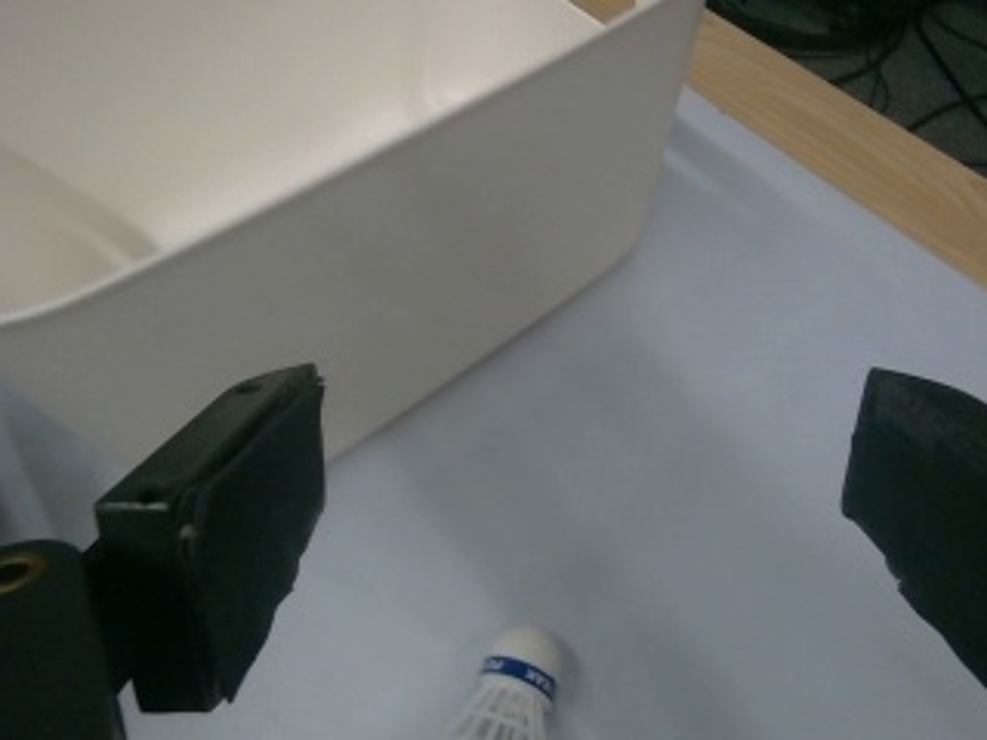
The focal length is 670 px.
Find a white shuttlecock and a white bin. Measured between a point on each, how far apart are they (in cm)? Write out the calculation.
White shuttlecock: pixel (510, 701), depth ≈ 20.8 cm
White bin: pixel (251, 186), depth ≈ 34.8 cm
Gap across the image ≈ 24.1 cm
Depth gap = 34.8 − 20.8 = 14.0 cm
Total distance = √(gap across the image² + depth gap²) = √(24.1² + 14.0²) = 27.9 cm
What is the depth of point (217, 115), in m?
0.32
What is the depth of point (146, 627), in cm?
6.4
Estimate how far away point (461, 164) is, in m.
0.18
